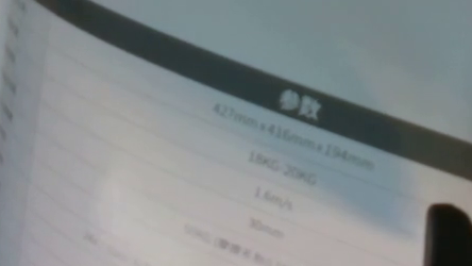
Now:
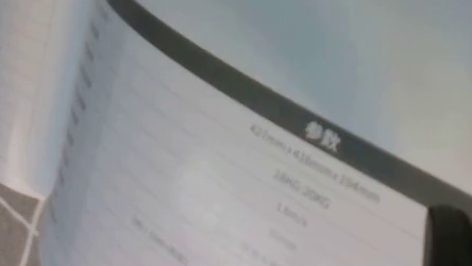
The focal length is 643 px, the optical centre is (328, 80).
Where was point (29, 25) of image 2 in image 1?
out of view
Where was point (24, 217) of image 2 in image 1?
out of view
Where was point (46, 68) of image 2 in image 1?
out of view
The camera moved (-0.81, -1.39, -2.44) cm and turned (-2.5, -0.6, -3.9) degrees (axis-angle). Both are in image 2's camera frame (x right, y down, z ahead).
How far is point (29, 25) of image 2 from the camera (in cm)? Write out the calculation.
In image 1: out of view, so can't triangulate
Depth by eye ≈ 24.4 cm
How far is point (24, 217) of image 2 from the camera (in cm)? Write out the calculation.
In image 1: out of view, so can't triangulate
Depth by eye ≈ 27.9 cm
